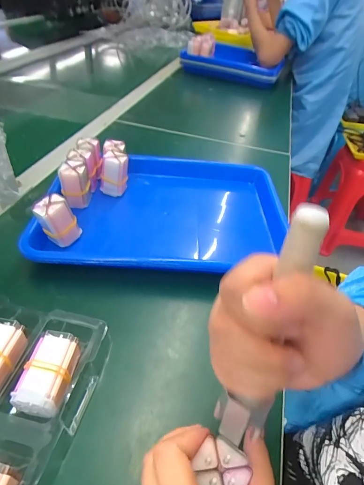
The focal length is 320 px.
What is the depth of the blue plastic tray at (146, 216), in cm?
45.0
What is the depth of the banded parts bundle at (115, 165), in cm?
48.3
